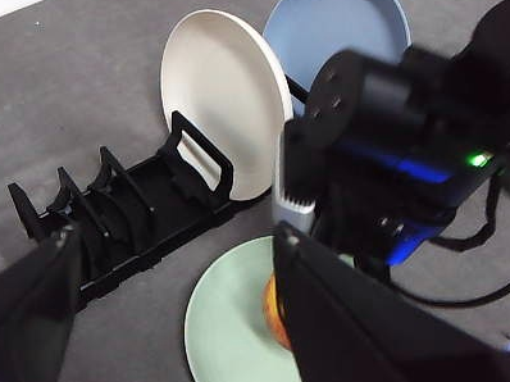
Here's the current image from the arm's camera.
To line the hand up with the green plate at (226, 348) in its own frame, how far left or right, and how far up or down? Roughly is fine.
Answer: Right by 4 cm, then down by 30 cm
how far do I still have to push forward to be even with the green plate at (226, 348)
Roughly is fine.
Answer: About 32 cm
